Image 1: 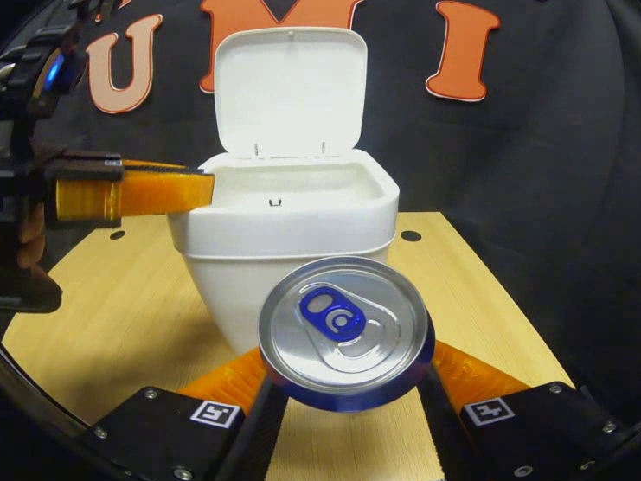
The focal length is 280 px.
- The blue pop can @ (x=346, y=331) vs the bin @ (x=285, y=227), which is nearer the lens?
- The blue pop can, by the look of it.
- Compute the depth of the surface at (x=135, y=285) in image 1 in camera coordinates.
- I'd say 49.1 cm.
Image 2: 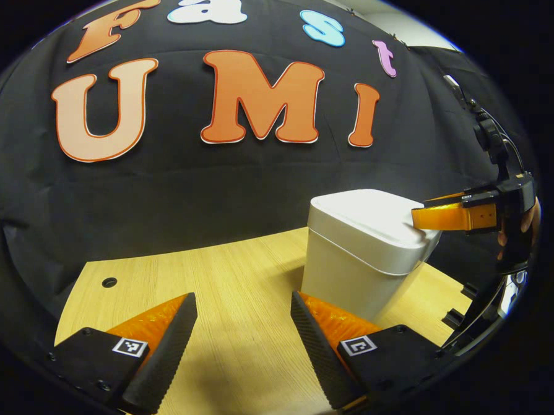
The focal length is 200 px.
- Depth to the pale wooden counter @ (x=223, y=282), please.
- It's 50.2 cm away.
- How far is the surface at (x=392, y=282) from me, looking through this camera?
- Maybe 21.6 cm.
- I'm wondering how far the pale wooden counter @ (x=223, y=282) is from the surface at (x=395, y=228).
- It's about 45.6 cm.
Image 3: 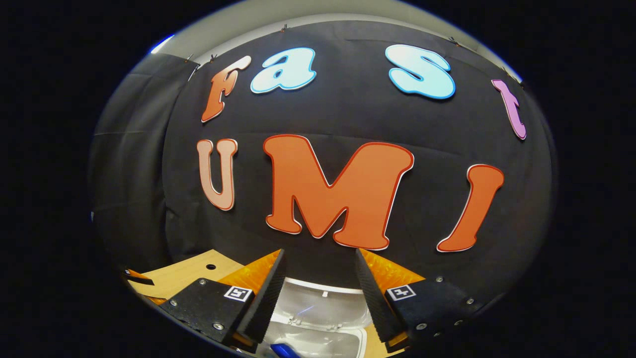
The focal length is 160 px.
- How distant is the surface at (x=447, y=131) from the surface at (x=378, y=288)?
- ~35.8 cm
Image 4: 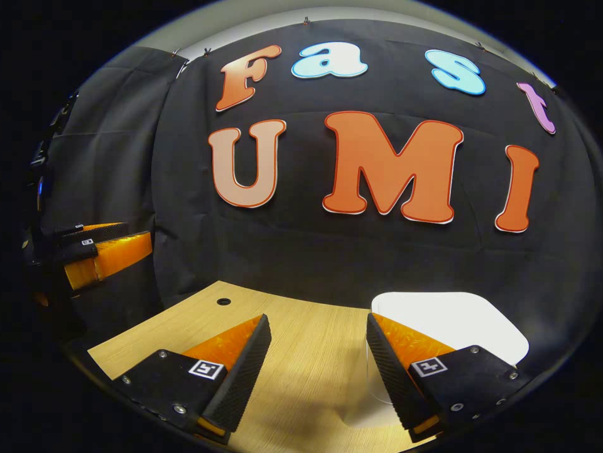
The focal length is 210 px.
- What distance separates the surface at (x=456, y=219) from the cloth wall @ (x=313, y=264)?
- About 43.9 cm apart.
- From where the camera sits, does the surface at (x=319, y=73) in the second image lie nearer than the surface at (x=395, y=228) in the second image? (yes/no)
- No
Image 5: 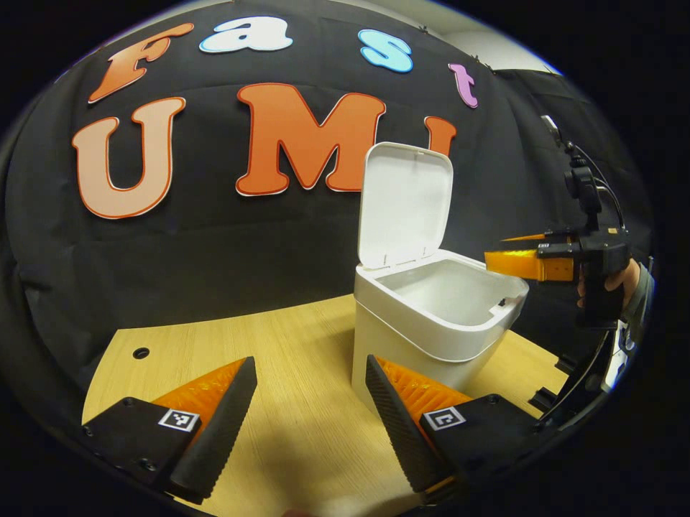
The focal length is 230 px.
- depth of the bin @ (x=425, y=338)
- It's 21.5 cm away.
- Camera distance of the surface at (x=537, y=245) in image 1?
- The surface at (x=537, y=245) in image 1 sits about 58.9 cm away.
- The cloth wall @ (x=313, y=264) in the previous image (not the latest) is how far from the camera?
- Depth: 60.4 cm.
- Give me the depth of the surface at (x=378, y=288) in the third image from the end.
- Estimated at 7.4 cm.
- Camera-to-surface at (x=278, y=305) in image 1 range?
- It's 10.9 cm away.
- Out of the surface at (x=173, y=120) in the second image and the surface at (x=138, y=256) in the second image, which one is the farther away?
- The surface at (x=138, y=256) in the second image is deeper.
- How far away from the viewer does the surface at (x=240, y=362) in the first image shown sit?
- I'd estimate 12.1 cm.
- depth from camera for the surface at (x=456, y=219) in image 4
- The depth is 40.5 cm.
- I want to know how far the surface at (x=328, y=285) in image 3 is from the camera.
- Around 45.0 cm.
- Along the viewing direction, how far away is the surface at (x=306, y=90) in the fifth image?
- Its depth is about 39.4 cm.
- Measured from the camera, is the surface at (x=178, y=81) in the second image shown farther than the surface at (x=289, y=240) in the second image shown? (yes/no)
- No
